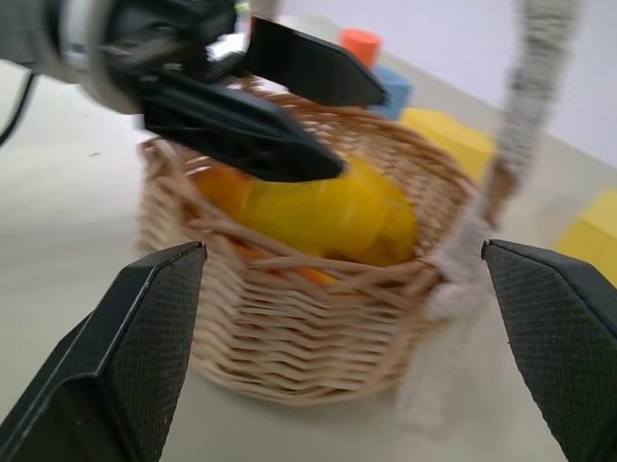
Q: Figure out whether the surface at (149,206) or the surface at (424,177) is nearer the camera.
A: The surface at (149,206) is closest.
Q: Figure out whether the surface at (334,67) or the surface at (195,129) is nearer the camera.
A: The surface at (195,129) is closest.
Q: How far from the camera would you say the surface at (346,77) is?
A: Roughly 0.184 m from the viewpoint.
Q: What's the depth to the surface at (366,344)?
A: The depth is 0.165 m.
Q: Please give distance of the surface at (366,344) from the surface at (346,77).
A: About 0.117 m apart.
